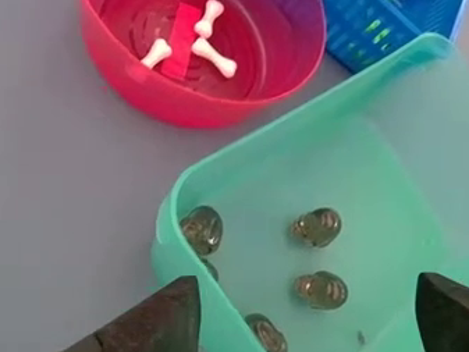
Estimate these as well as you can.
Q1. how about the blue basket at pixel 376,22, up or down from the gripper's centerline in the gripper cam?
A1. Up, toward the blue basket at pixel 376,22.

Q2. how far forward must the claw go to be level with the blue basket at pixel 376,22
No need to be exact.
A2. Looks like 170 millimetres.

Q3. Let me know if the small white bone at pixel 202,49 or the teal bin at pixel 397,150 is nearer to the fingertips.
A3. closer: the small white bone

Q4. Quick one: lateral offset from the jaws to the blue basket at pixel 376,22? No need to be exact.
A4. Should be 51 millimetres right.

